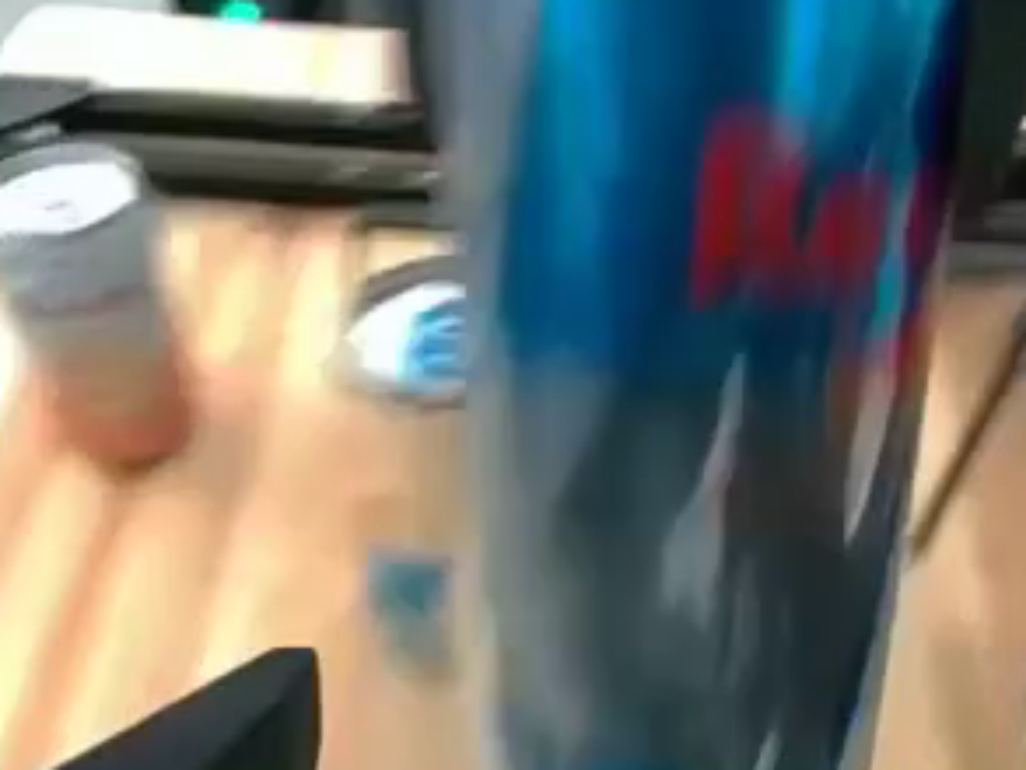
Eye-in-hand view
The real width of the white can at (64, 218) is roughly 56mm.
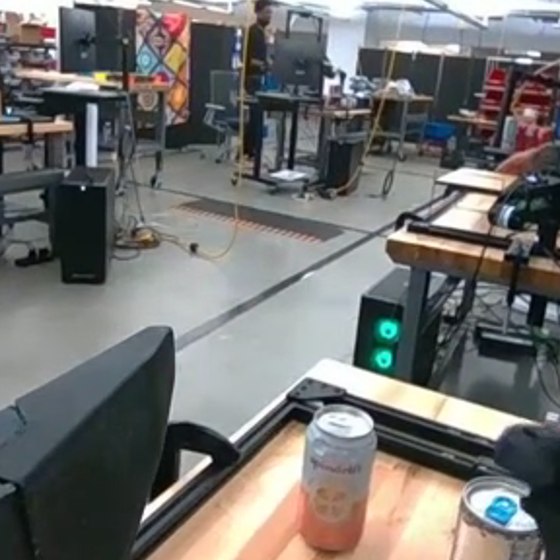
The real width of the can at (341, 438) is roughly 62mm.
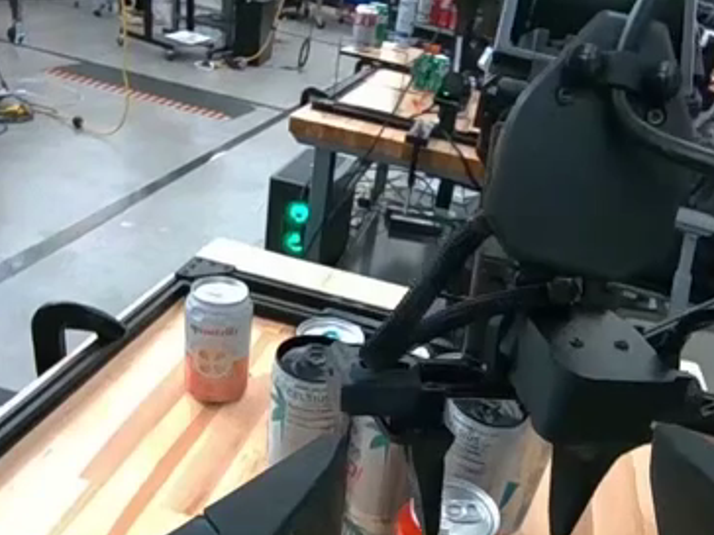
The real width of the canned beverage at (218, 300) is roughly 60mm.
